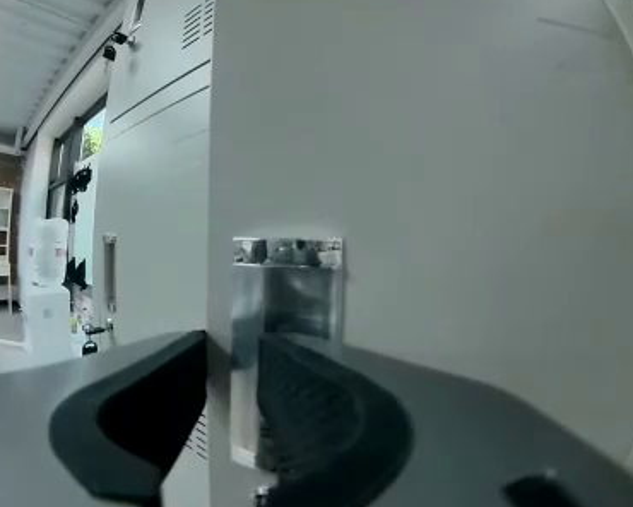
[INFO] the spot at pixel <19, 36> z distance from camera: 68.7 centimeters
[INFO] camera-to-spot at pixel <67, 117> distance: 172.3 centimeters
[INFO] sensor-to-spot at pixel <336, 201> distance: 10.9 centimeters
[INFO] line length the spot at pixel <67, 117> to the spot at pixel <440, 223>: 351.1 centimeters
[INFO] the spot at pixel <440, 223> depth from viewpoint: 11.8 centimeters
